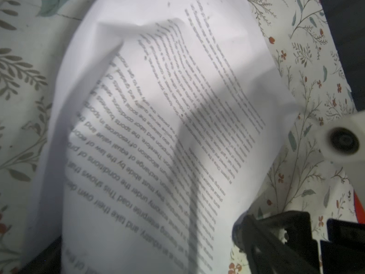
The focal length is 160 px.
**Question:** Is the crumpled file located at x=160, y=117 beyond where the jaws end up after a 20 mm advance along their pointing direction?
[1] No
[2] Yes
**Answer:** 2

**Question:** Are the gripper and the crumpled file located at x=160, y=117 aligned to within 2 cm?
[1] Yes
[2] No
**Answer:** 2

